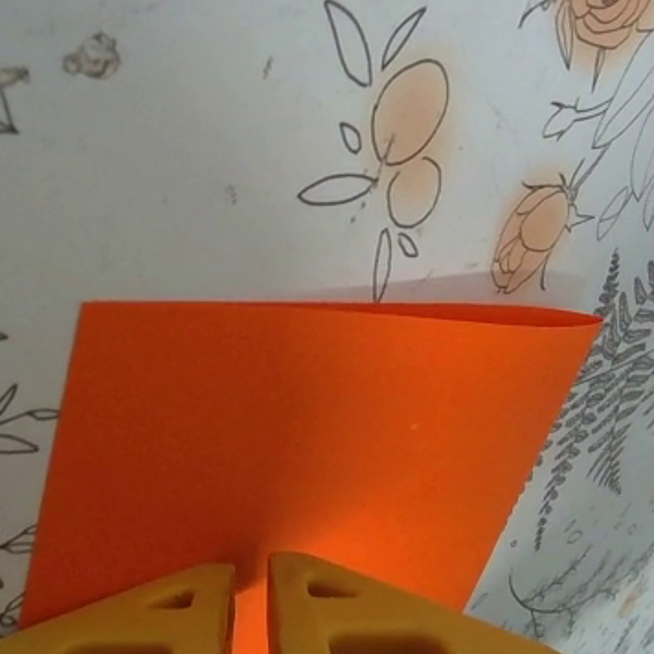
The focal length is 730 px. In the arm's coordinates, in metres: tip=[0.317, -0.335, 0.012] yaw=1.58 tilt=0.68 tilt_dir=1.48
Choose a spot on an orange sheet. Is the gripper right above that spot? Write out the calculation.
Orange sheet: at (359, 436)
Where the gripper would land: (237, 579)
Gap right in the picture ≈ 0.020 m
Gap up in the picture ≈ 0.015 m
Picture right, in the arm's axes = (cos(yaw), sin(yaw)) = (cos(1.58), sin(1.58)) = (-0.009, 1.000)
Picture up, in the arm's axes = (-sin(yaw), cos(yaw)) = (-1.000, -0.009)
Move = gap right · picture right + gap up · picture up = 0.020 · (-0.009, 1.000) + 0.015 · (-1.000, -0.009) = (-0.015, 0.020) m
New position = tip + move = (0.317, -0.335) + (-0.015, 0.020) = (0.302, -0.315) m
Distance to move = √((-0.015)² + 0.020²) = 0.025 m
Lined up (within 0.02 m)? 0.025 ≥ 0.02, so no
